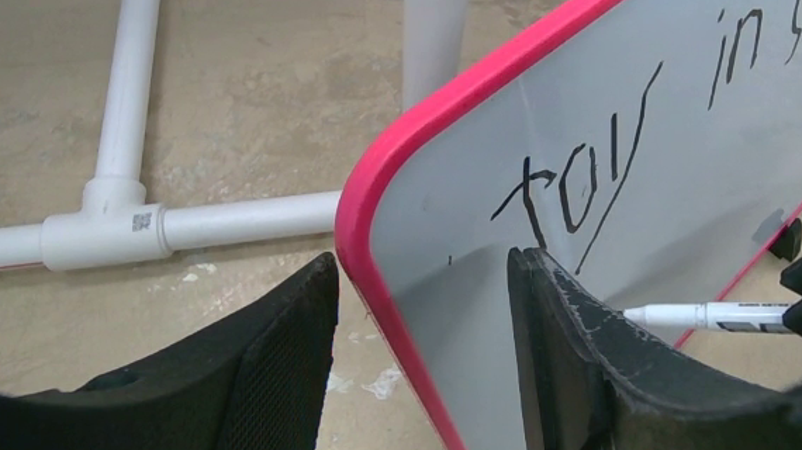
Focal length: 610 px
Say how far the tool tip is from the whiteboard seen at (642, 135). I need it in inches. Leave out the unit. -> 3.2
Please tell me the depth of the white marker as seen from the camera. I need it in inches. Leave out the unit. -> 7.5
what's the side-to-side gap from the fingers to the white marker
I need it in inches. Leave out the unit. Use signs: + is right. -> +3.9
